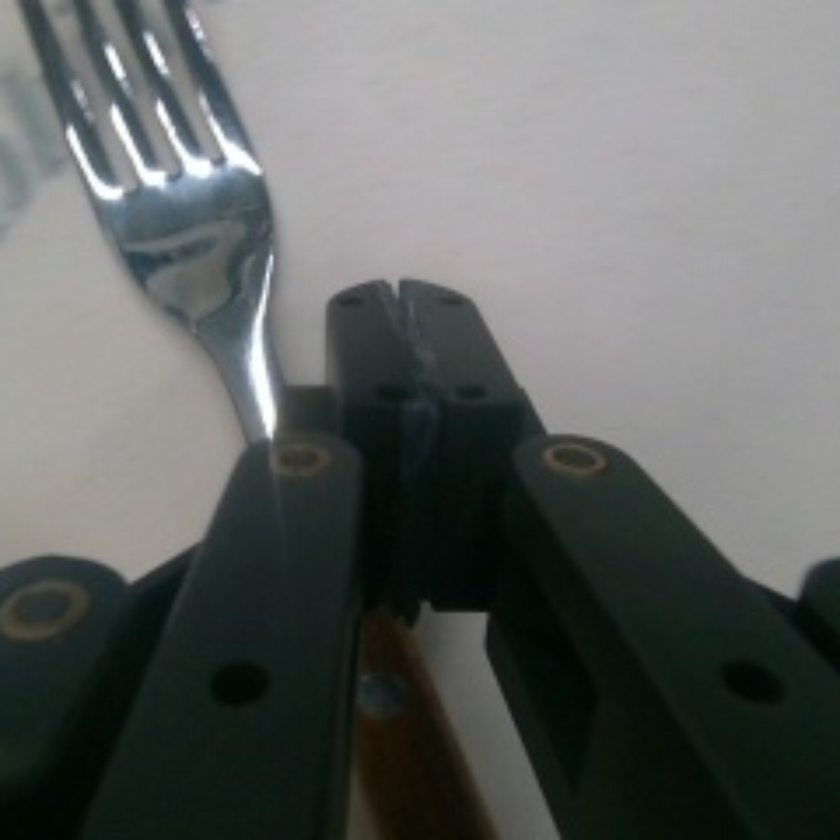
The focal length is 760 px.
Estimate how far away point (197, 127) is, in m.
0.11
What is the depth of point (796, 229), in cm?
11.5
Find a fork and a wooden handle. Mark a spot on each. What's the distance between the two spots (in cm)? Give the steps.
Fork: pixel (176, 183), depth ≈ 11.0 cm
Wooden handle: pixel (418, 782), depth ≈ 9.3 cm
Gap across the image ≈ 8.6 cm
Depth gap = 11.0 − 9.3 = 1.7 cm
Distance = √(gap across the image² + depth gap²) = √(8.6² + 1.7²) = 8.8 cm
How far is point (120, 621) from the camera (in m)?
0.06
